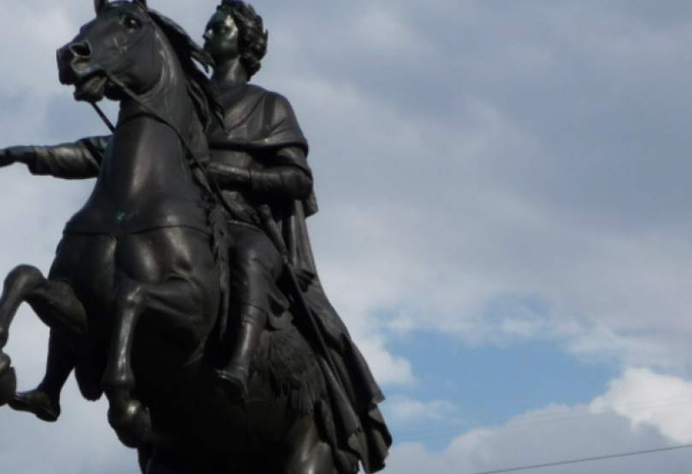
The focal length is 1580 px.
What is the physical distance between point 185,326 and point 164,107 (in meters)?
1.35

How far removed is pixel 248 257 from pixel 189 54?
1331mm

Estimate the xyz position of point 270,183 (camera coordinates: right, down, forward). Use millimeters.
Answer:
(-485, -341, 10072)

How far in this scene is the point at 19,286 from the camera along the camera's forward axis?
25.5 ft

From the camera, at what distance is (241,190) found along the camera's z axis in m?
10.0

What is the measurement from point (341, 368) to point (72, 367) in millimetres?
2088

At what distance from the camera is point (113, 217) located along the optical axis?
8345 mm

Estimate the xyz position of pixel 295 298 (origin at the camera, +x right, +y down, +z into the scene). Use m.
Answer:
(-0.31, 0.38, 9.63)

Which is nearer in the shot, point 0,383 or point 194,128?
point 0,383

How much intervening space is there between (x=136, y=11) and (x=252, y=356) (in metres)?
2.09

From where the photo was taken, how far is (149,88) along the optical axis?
8865mm

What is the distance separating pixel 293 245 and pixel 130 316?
8.91 ft

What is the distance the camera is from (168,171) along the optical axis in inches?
340

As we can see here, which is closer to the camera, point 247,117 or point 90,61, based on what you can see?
point 90,61

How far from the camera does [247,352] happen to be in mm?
8572

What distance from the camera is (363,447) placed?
32.5 ft

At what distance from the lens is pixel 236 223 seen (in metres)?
9.39

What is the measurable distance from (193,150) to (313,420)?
179cm

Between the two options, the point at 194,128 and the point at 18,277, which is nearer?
the point at 18,277

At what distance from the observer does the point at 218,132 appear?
10080 mm

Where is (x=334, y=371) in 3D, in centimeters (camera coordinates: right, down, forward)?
(-7, 84, 982)
